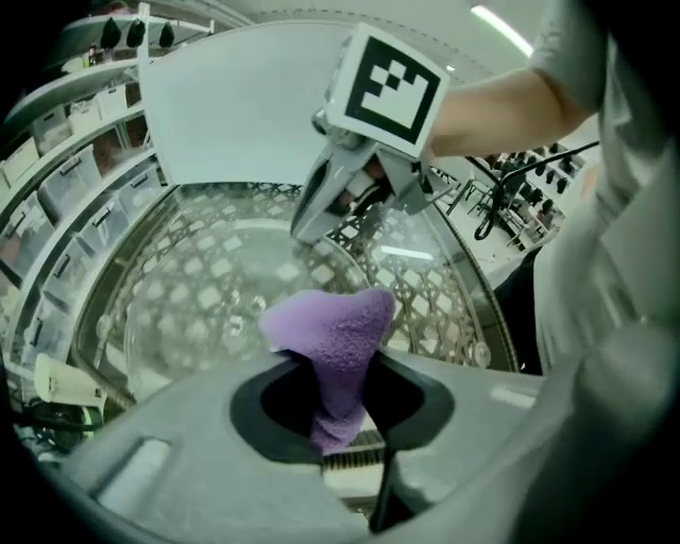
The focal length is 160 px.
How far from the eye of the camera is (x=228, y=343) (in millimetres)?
120

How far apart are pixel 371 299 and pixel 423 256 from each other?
0.619 ft

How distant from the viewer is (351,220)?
0.26 m

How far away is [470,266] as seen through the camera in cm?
24.0

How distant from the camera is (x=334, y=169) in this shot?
123mm

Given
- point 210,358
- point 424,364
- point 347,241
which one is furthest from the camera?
point 347,241

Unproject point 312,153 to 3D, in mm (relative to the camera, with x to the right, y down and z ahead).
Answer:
(-39, -173, 210)

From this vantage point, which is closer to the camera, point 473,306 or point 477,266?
point 473,306

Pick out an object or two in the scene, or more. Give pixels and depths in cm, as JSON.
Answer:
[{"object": "cloth", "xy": [330, 324], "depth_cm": 7.5}, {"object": "plate", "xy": [203, 309], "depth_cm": 13.1}]

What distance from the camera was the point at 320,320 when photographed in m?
0.08

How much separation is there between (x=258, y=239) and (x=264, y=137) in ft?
0.51

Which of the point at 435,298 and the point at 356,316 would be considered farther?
the point at 435,298

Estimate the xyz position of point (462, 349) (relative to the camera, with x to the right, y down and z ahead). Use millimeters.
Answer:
(151, 99, 154)

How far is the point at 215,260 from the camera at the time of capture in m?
0.17

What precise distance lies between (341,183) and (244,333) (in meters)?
0.15

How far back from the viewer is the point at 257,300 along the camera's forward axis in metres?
0.15

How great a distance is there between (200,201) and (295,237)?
24.6 cm

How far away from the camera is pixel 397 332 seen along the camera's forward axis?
0.16m
